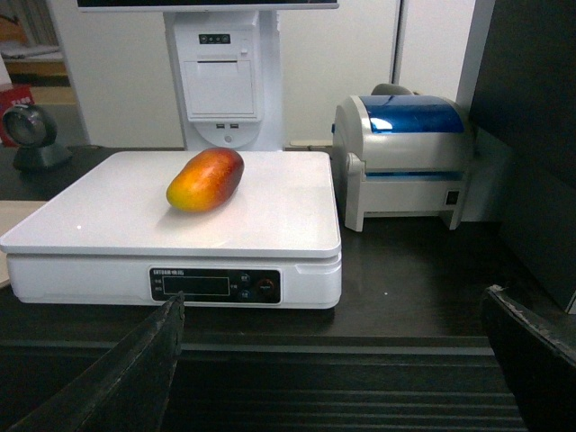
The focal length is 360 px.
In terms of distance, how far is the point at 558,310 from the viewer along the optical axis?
0.398 m

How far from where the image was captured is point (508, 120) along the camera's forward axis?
1.303 ft

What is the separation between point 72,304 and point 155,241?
0.141 m

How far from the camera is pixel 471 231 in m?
0.539

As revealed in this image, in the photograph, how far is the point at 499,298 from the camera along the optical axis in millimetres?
91

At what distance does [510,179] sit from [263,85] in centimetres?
39.6

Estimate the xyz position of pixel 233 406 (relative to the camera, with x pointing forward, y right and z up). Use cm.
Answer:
(42.2, -7.0, -21.1)

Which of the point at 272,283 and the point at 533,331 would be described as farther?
the point at 272,283

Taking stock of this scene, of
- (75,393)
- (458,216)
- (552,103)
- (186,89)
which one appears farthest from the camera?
(186,89)

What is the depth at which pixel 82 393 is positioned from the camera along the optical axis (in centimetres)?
6.7

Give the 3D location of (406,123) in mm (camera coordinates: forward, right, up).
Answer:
(484, 149, 135)

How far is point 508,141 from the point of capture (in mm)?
399

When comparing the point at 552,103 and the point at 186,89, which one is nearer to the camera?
the point at 552,103

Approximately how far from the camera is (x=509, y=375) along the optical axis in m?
0.087

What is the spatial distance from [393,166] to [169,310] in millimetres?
442

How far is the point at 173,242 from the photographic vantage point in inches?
14.25

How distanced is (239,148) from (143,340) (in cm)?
61.0

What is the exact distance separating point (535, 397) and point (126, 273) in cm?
36.3

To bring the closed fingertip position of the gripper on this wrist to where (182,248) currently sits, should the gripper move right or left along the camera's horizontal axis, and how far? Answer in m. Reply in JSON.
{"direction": "left", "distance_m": 0.117}

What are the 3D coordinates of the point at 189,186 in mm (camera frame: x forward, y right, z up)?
(381, -109, 40)

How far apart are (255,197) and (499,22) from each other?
0.344 meters

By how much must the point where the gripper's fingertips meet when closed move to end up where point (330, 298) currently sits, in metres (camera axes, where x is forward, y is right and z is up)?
(0.275, 0.029, -0.053)

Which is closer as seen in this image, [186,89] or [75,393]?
[75,393]

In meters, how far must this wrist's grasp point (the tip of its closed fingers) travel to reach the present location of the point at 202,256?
0.275

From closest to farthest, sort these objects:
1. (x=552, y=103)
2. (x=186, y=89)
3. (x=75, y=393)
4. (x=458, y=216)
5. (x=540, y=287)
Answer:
(x=75, y=393) < (x=552, y=103) < (x=540, y=287) < (x=458, y=216) < (x=186, y=89)

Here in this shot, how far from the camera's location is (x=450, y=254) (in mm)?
494

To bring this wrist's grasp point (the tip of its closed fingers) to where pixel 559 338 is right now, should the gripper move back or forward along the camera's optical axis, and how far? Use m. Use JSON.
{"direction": "back", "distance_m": 0.024}
